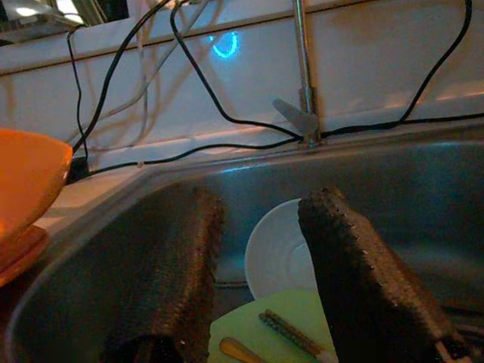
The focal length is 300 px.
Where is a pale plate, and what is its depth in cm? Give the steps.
Position in the image: (277, 257)
Edge pixels: (267, 213), (283, 289)
Size in the image = sqrt((283 - 267)^2 + (289 - 213)^2) = 78 px
Actual size ≈ 10.7 cm
Distance from the camera = focal length * actual size / size in the image = 300 * 10.7 / 78 = 41.2 cm
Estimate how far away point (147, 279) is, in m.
0.061
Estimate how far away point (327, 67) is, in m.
0.491
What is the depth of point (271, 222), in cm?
43.9
